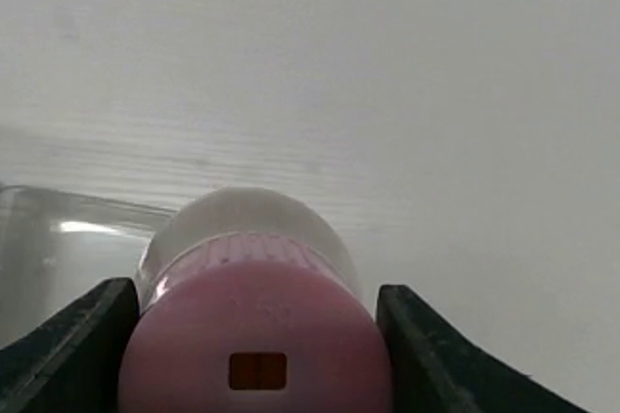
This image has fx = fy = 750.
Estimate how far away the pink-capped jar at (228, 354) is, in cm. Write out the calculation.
Actual size: about 4.2 cm
Endpoints: (132, 337), (388, 384)
Size in the image = sqrt((388 - 132)^2 + (384 - 337)^2) = 260 px
Depth = focal length * actual size / size in the image = 750 * 4.2 / 260 = 12.1 cm
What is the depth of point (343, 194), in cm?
35.2
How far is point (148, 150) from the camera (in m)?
0.345
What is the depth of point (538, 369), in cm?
35.5
